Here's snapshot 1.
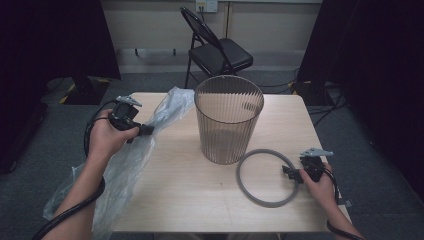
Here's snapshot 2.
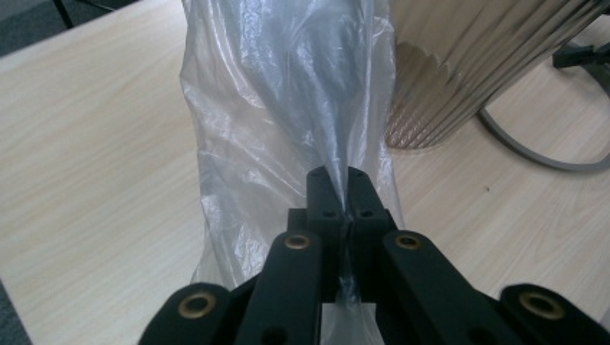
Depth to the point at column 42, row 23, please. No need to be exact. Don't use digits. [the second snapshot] one hundred eighteen centimetres
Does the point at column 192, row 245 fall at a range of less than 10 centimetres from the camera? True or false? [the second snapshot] false
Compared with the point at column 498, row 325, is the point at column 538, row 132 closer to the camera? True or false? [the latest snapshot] false
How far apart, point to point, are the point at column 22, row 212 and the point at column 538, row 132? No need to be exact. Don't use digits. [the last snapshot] fifty-five centimetres
